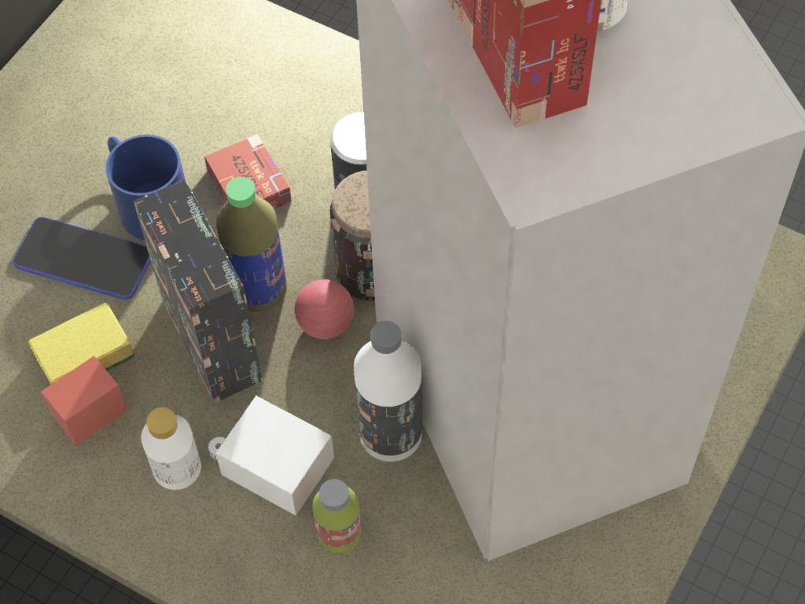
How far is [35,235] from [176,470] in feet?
1.244

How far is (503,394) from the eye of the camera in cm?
128.8

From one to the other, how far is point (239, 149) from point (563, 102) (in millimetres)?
804

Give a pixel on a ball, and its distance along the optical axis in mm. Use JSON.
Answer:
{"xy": [324, 309], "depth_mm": 1699}

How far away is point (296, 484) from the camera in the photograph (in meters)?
1.598

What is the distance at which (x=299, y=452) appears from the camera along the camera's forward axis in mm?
1617

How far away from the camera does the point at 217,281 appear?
1.552 metres

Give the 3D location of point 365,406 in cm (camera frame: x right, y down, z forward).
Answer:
(-3.8, 10.8, 158.1)

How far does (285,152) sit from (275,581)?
0.552 metres

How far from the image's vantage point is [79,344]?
5.623 feet

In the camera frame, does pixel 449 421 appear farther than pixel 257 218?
No

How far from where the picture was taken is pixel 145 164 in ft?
6.002

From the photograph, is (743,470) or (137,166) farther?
(743,470)

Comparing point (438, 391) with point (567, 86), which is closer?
point (567, 86)

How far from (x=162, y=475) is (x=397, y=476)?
0.822ft

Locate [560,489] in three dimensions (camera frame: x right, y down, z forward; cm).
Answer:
(15.6, 18.5, 152.2)

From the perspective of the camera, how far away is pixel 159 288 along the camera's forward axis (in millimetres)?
1741

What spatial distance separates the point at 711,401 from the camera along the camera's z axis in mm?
1483
